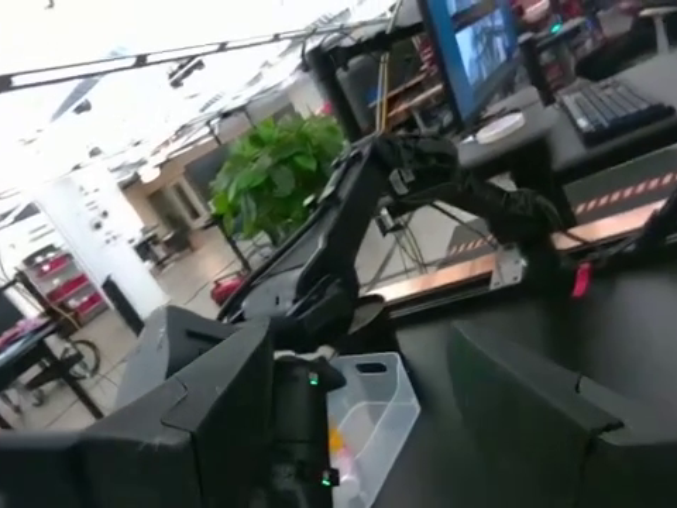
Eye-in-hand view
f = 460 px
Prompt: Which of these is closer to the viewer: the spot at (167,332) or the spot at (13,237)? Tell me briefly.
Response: That would be the spot at (167,332).

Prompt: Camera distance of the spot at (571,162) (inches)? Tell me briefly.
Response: It's about 38.1 inches away.

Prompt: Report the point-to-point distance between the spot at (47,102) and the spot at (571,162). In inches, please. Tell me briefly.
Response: Around 193.5 inches, point to point.

